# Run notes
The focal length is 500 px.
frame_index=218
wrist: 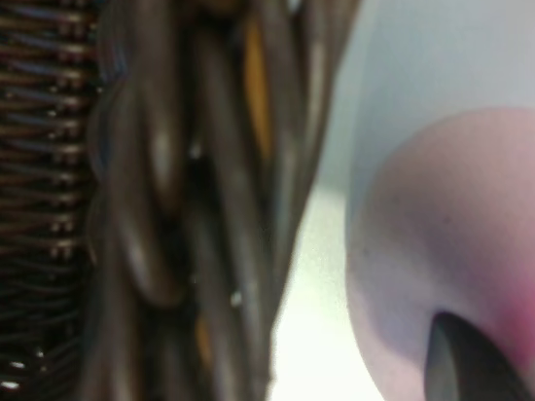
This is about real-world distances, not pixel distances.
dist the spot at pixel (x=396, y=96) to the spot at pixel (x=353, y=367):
7.9 centimeters.
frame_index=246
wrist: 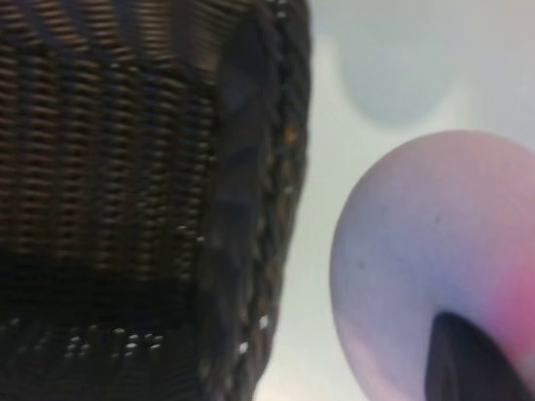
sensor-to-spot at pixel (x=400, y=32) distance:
27.3 centimeters.
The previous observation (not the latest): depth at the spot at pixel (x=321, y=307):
14.6 centimeters.
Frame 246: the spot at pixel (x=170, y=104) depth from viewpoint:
26.8 centimeters.
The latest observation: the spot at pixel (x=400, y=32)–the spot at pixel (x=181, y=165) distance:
13.9 centimeters.
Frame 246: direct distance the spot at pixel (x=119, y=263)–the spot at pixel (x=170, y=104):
9.0 centimeters.
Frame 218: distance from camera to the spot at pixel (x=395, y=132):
13.8 centimeters.
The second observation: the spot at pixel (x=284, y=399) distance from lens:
27.7 centimeters.
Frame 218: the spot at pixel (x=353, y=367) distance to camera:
14.8 centimeters.
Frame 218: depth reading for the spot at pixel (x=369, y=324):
14.6 centimeters.
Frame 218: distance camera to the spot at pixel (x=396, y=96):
13.7 centimeters.
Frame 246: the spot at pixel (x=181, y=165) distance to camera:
27.1 centimeters.
